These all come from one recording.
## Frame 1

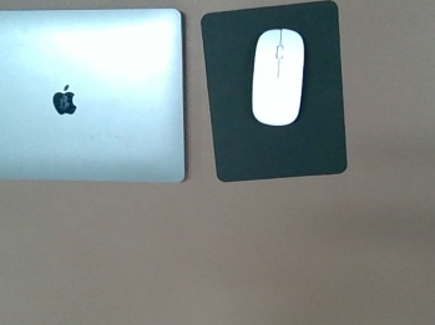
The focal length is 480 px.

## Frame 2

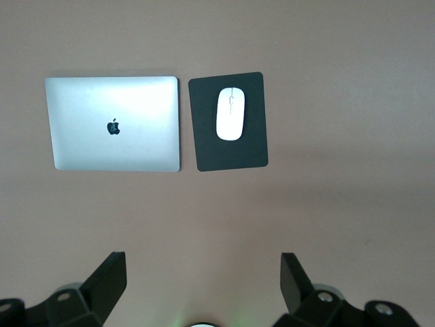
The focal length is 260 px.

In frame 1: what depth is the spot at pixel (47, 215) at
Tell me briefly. Close to 66.0 cm.
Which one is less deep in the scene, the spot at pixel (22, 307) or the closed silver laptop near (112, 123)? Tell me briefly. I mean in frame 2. the spot at pixel (22, 307)
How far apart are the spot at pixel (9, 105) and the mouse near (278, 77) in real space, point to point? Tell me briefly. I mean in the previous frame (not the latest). Approximately 34.3 cm.
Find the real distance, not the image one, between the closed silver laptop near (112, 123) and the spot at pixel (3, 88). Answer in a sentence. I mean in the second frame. It comes to 26.6 cm.
